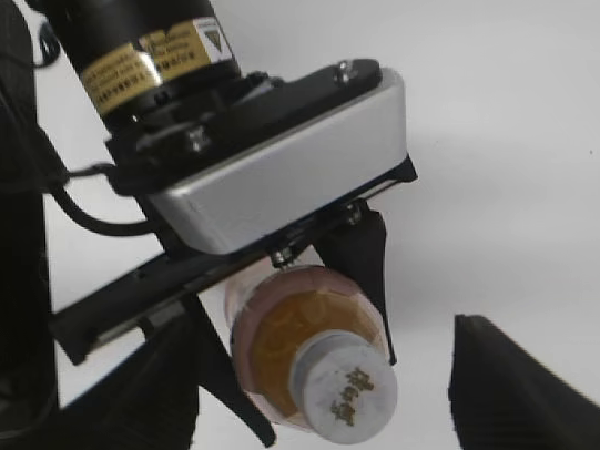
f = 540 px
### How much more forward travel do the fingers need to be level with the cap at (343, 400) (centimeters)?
around 2.7cm

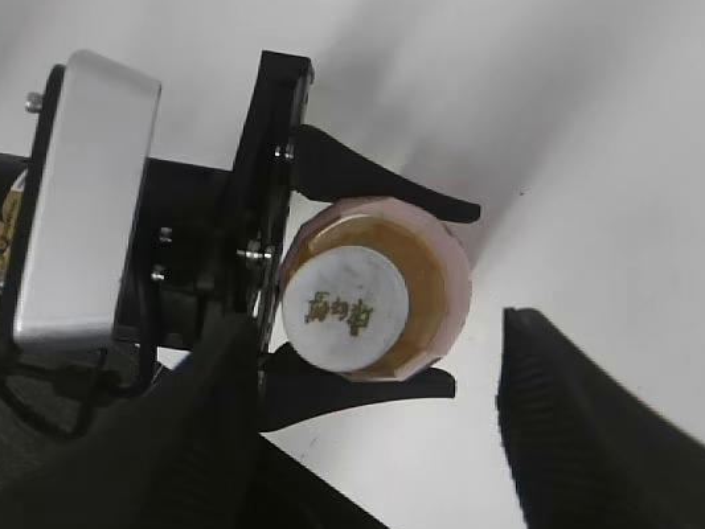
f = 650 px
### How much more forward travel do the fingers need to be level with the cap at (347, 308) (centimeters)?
around 3.8cm

